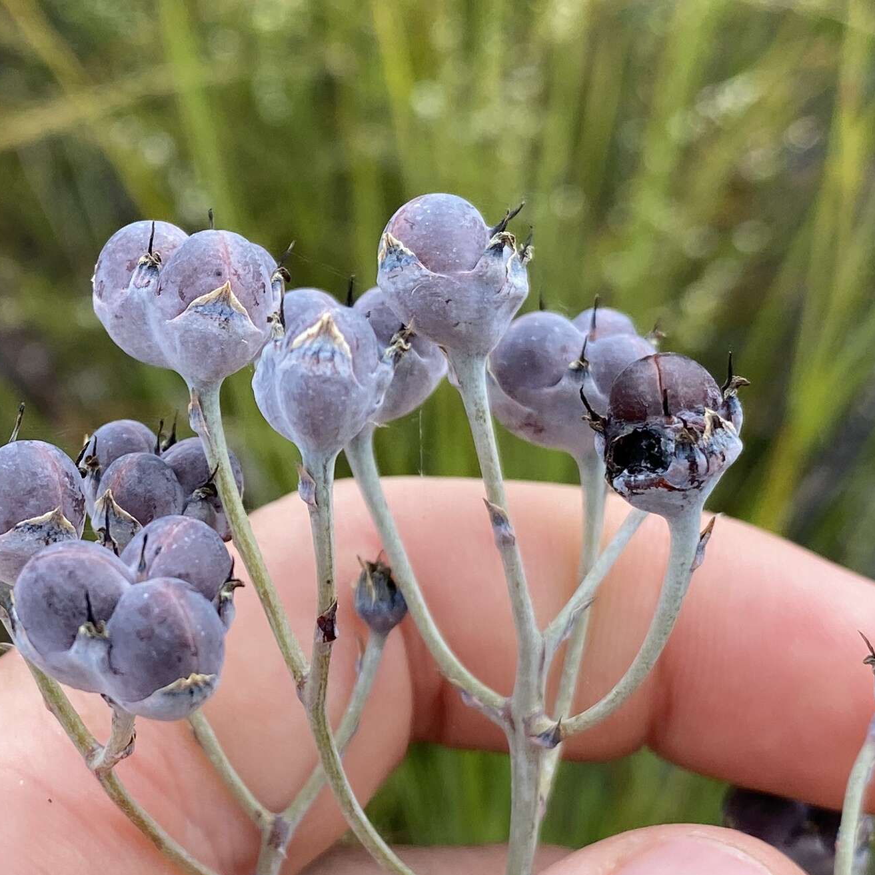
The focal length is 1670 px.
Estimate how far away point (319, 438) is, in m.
0.117
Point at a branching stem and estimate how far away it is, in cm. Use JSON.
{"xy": [323, 726], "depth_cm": 12.2}
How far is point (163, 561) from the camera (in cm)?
11.4
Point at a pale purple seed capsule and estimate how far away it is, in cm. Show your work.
Pixel: (320, 376)
Endpoints: (316, 464), (324, 292)
Apparent span = sqrt((324 - 316)**2 + (464 - 292)**2) = 172 px
Actual span ~ 1.2 cm
Distance = focal length * actual span / apparent span = 1670 * 1.2 / 172 = 11.7 cm
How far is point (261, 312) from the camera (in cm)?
11.7
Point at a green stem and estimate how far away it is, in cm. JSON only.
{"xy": [522, 624], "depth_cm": 12.9}
